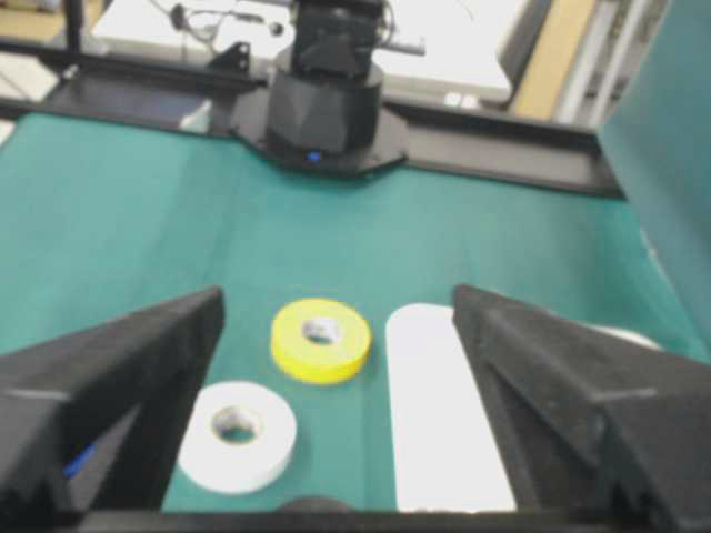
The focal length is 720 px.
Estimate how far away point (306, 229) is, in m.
0.675
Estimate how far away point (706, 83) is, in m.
0.676
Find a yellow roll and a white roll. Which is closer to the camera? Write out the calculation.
Yellow roll: at (322, 339), depth ≈ 55.4 cm
White roll: at (240, 435), depth ≈ 46.7 cm
Comparison: 46.7 < 55.4
Closer to the camera: white roll
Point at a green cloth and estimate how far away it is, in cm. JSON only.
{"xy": [124, 219], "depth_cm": 63.6}
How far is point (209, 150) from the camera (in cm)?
76.2
